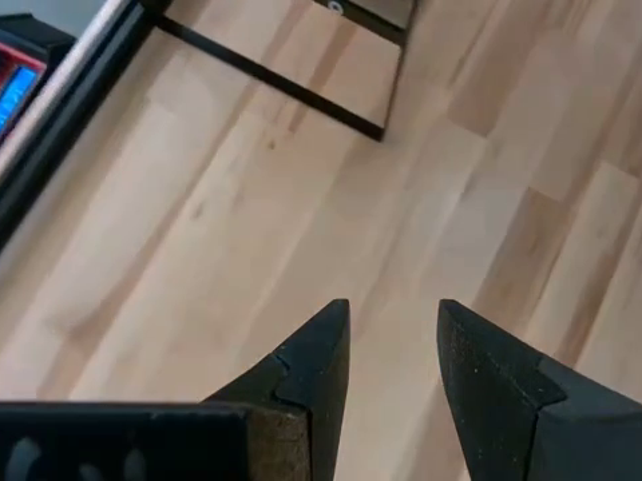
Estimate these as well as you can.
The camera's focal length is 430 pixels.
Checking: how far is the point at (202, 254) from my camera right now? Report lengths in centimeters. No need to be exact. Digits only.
32
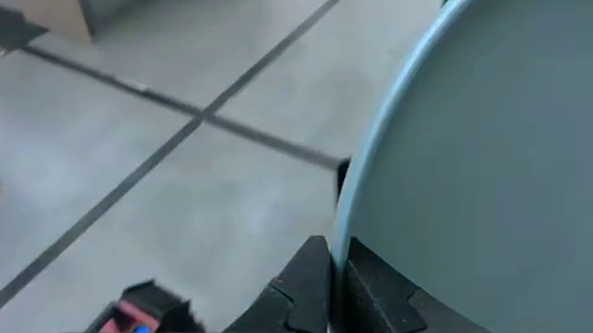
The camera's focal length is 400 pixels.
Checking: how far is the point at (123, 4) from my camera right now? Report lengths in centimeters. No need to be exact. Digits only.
313
